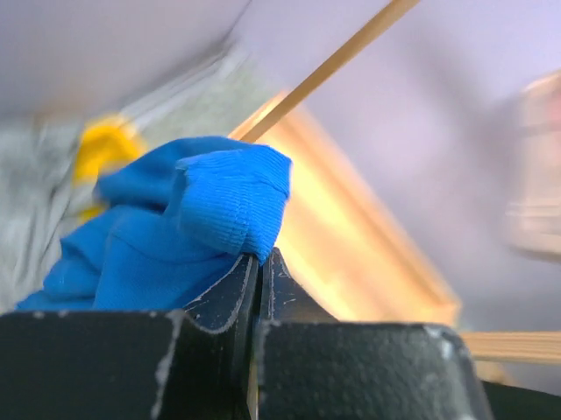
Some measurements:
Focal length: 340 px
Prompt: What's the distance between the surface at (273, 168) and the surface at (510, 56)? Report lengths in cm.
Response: approx. 48 centimeters

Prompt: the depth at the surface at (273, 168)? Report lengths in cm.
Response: approx. 15 centimeters

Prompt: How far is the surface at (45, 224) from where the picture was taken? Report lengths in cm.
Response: approx. 37 centimeters

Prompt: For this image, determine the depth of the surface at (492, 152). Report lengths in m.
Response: approx. 0.55 meters

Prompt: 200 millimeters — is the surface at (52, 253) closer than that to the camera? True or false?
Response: false

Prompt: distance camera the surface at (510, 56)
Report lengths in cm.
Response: approx. 46 centimeters

